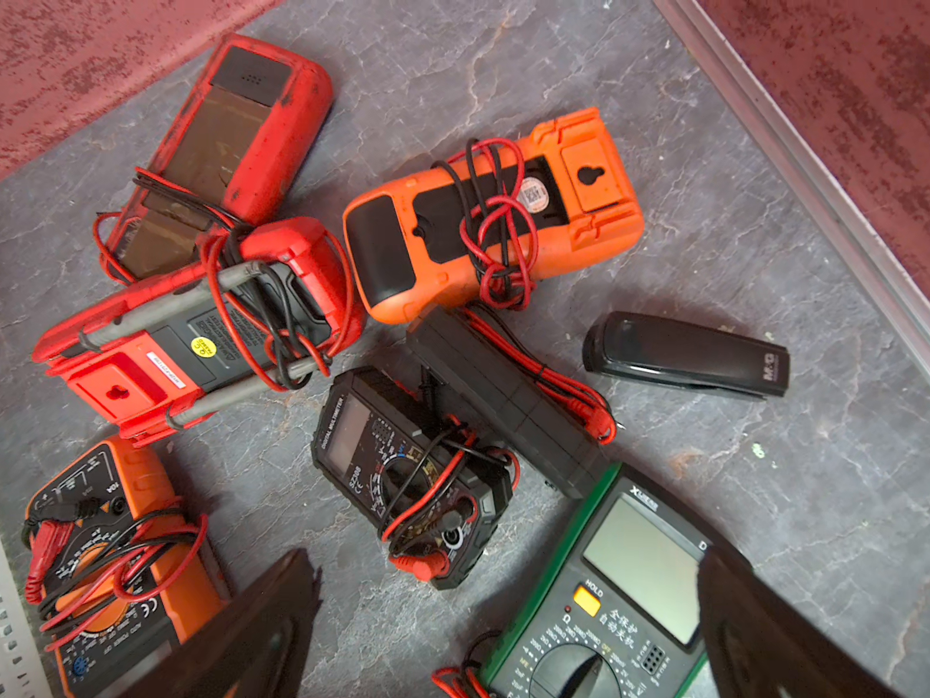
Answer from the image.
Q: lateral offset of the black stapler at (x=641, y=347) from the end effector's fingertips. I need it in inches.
right 2.8 inches

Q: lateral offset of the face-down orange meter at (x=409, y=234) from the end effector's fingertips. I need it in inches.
left 2.1 inches

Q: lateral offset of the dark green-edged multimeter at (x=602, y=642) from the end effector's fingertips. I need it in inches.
right 2.0 inches

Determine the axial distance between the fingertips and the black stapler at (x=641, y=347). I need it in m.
roughly 0.121 metres

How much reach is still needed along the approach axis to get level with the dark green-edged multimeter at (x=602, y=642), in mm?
roughly 53 millimetres

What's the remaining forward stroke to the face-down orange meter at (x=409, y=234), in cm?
roughly 16.1 centimetres

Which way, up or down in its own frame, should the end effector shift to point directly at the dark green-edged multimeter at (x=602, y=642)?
down

